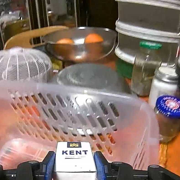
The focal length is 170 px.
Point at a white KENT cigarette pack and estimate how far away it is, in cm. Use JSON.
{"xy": [75, 160], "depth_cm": 12.3}
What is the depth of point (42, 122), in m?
0.299
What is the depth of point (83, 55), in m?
0.601
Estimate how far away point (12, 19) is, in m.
0.932
